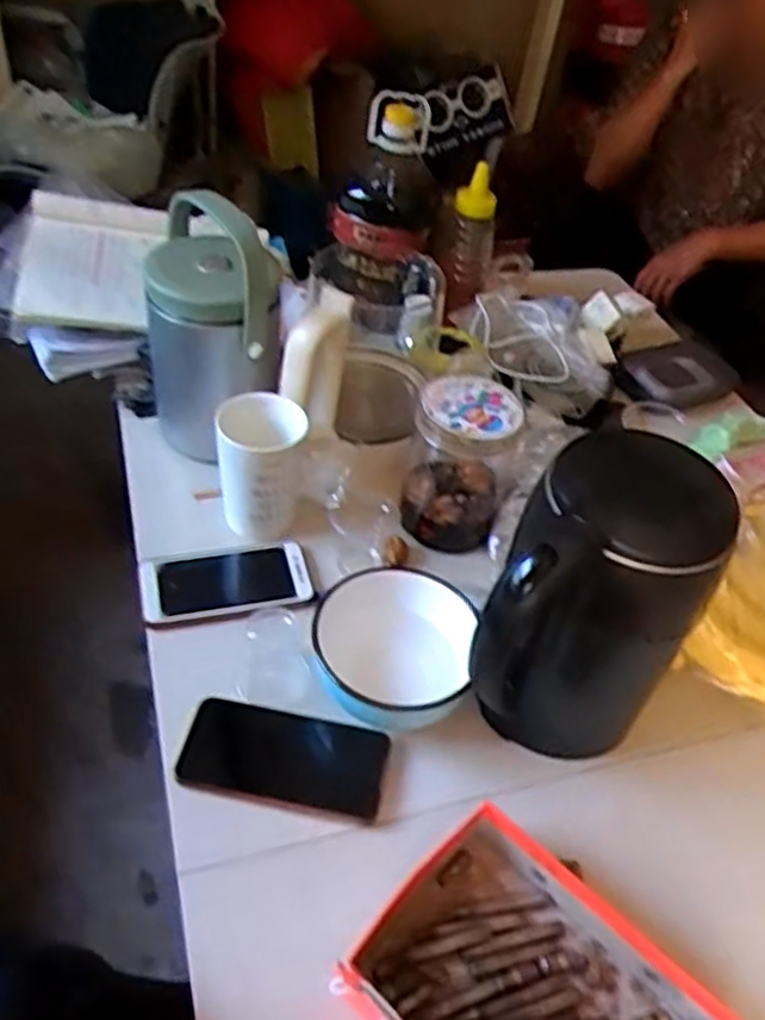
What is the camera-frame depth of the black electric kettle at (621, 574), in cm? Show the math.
Edges: (674, 439), (522, 746)
Actual size across the line of sight ≈ 25.3 cm
Size in the image = √((674 - 522)² + (746 - 439)²) = 343 px
Focal length ≈ 790 px
Distance from the camera = focal length × actual size / size in the image = 790 × 25.3 / 343 = 58.3 cm
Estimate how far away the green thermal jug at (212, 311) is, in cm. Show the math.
Edges: (209, 189), (209, 464)
Actual size across the line of sight ≈ 28.5 cm
Size in the image = 464 - 189 = 275 px
Distance from the camera = focal length × actual size / size in the image = 790 × 28.5 / 275 = 81.9 cm
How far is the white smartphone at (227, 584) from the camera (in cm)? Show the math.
Edges: (140, 596), (311, 572)
Actual size across the line of sight ≈ 16.2 cm
Size in the image = √((311 - 140)² + (596 - 572)²) = 173 px
Distance from the camera = focal length × actual size / size in the image = 790 × 16.2 / 173 = 74.0 cm
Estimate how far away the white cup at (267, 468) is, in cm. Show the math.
Edges: (262, 392), (262, 543)
Actual size across the line of sight ≈ 14.4 cm
Size in the image = 543 - 392 = 151 px
Distance from the camera = focal length × actual size / size in the image = 790 × 14.4 / 151 = 75.3 cm
